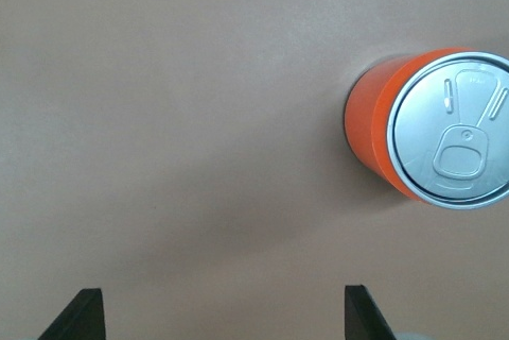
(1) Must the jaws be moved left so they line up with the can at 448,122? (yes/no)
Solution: No.
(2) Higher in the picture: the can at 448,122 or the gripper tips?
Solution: The can at 448,122.
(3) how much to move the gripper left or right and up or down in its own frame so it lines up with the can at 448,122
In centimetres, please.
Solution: 21.7 centimetres right / 5.0 centimetres up.
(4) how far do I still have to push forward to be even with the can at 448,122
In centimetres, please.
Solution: 26.6 centimetres.
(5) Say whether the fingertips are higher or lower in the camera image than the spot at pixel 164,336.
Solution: Higher.
